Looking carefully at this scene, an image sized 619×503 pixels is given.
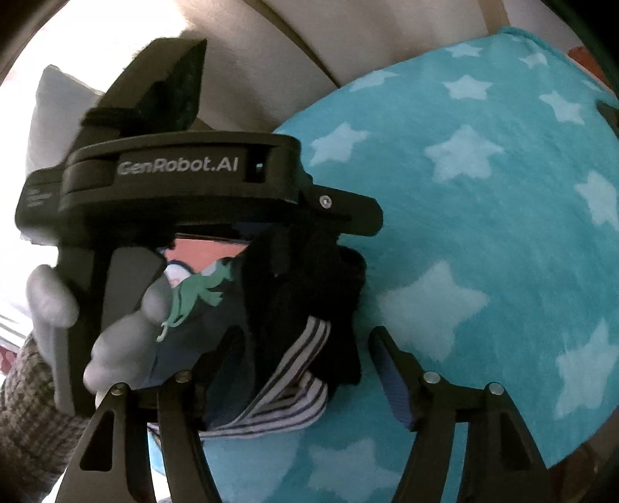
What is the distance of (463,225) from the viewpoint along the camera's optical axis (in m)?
0.115

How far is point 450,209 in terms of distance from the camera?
123mm

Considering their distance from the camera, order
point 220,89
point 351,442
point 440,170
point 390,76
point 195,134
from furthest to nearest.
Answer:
1. point 220,89
2. point 390,76
3. point 440,170
4. point 351,442
5. point 195,134

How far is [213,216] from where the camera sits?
0.072 meters

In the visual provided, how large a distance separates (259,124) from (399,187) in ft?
0.799

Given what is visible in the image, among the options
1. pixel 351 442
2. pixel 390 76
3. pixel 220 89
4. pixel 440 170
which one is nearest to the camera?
pixel 351 442

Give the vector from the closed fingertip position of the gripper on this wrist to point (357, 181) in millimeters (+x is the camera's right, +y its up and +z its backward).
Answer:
(38, 101, -41)

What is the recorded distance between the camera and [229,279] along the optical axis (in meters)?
0.191

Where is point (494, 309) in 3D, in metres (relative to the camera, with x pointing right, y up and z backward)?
(0.095, -0.022, -0.091)

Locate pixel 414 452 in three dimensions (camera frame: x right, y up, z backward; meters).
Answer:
(0.029, -0.051, -0.045)

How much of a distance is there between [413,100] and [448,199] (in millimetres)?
122

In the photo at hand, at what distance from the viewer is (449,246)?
0.116 metres

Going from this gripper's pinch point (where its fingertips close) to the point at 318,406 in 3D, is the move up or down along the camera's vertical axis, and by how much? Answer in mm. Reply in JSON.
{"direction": "down", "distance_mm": 37}

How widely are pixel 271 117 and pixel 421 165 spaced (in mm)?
237

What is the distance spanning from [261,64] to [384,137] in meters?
0.187

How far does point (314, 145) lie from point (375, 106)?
75mm

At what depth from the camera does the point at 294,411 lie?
11.4cm

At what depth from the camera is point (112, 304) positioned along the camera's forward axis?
72mm

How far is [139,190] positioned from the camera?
0.049 metres

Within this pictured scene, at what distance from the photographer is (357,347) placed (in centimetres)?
12.6

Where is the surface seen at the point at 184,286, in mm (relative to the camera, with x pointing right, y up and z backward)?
(-132, -22, -233)

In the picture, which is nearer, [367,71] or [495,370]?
[495,370]

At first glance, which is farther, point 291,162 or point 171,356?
point 171,356

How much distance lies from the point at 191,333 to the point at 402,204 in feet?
0.684

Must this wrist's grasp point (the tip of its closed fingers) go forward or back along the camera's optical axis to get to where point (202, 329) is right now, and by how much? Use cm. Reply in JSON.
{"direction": "forward", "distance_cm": 6.3}

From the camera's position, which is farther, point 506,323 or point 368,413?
point 368,413

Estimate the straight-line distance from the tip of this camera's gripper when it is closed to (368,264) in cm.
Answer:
5.4
